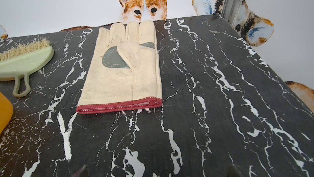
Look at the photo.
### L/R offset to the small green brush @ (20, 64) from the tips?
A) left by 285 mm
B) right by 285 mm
A

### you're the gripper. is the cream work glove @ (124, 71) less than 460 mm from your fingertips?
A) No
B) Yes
B

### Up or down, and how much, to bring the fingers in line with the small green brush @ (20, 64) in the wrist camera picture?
Up by 10 mm.

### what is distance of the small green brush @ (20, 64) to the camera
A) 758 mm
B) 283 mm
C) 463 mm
B

